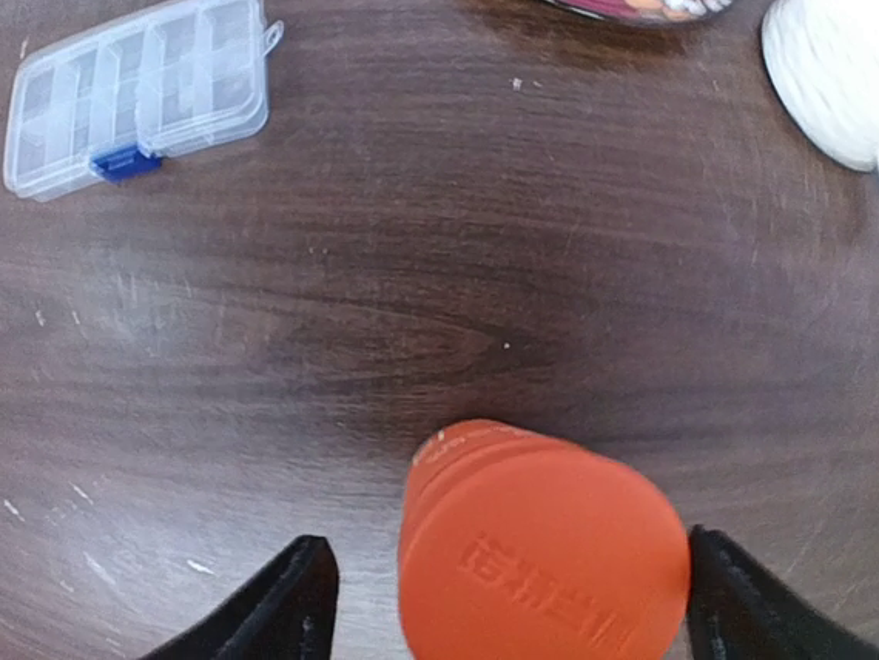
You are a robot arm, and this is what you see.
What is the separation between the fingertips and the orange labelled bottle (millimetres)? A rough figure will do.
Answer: 19
